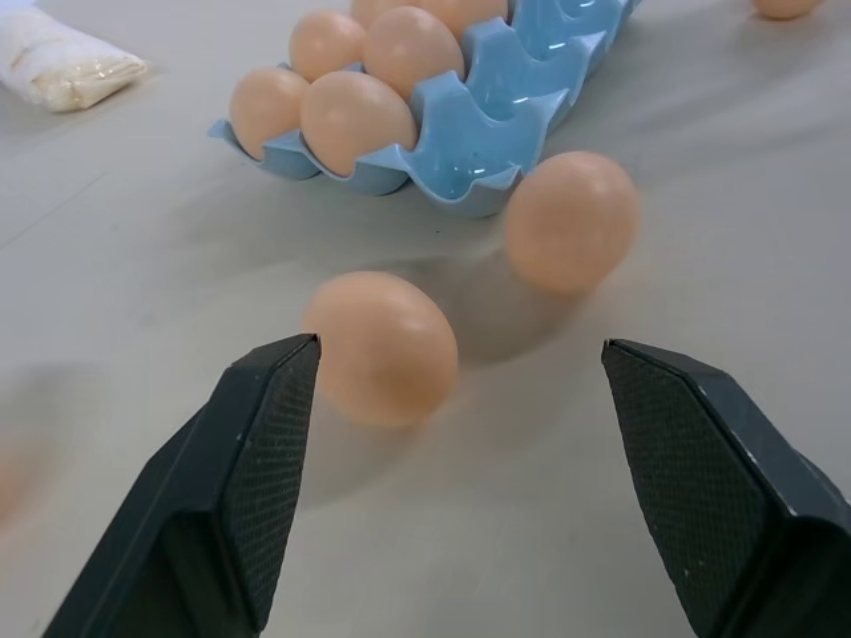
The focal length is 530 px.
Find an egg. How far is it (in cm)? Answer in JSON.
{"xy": [575, 213], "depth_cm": 15.7}
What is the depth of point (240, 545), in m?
0.063
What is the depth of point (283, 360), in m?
0.082
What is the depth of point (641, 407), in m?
0.088
